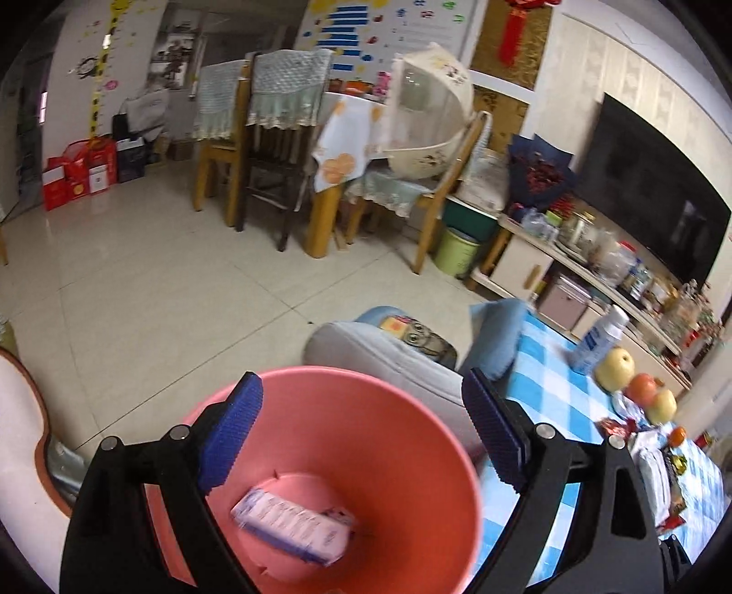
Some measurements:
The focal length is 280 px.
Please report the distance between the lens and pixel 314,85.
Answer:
31.3 inches.
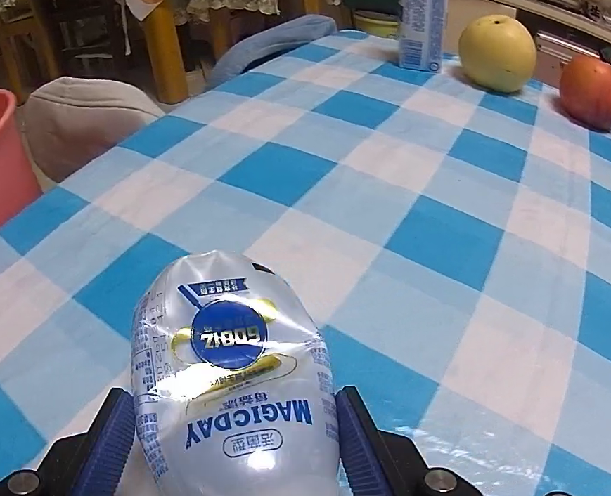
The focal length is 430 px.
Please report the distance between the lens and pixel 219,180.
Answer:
10.3 inches.
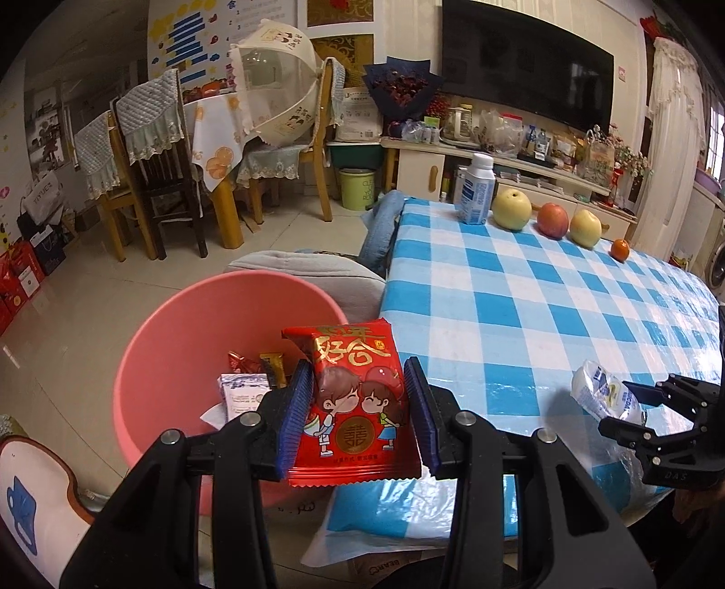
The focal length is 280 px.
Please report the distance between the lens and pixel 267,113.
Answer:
42.3 inches.
